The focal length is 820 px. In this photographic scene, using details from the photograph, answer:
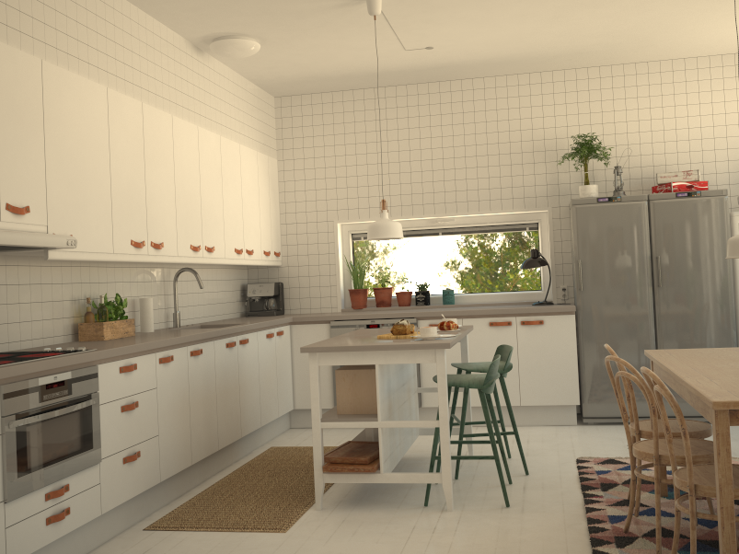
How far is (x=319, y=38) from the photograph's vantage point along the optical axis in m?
5.64

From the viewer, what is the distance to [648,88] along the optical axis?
669cm

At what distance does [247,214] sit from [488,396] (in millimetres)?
2780

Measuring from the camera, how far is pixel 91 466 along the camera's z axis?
3.73 m

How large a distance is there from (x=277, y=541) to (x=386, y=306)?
3504mm

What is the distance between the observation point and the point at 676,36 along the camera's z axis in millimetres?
5992

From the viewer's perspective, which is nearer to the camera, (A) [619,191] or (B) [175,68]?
(B) [175,68]

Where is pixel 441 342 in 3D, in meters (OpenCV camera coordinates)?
(0.37, 0.34, 4.17)

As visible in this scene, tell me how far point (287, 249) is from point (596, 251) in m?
2.71

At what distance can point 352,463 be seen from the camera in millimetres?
4330

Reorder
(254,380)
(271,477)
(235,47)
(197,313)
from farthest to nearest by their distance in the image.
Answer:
1. (197,313)
2. (254,380)
3. (235,47)
4. (271,477)

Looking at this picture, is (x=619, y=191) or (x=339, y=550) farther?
(x=619, y=191)

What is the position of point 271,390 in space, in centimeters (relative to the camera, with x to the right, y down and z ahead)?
(-74, 86, 624)

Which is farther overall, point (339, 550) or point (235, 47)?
point (235, 47)

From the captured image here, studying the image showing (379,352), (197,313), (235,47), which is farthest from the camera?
(197,313)

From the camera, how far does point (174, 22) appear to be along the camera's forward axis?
5173 millimetres

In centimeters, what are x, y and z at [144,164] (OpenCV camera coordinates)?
(-134, -67, 485)

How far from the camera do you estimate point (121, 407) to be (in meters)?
4.03

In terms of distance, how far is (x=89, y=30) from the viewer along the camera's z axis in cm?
432

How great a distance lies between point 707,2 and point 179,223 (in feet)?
12.2

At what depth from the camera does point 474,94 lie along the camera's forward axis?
6987 millimetres

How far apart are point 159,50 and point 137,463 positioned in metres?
2.57

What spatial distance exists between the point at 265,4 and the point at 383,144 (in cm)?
242
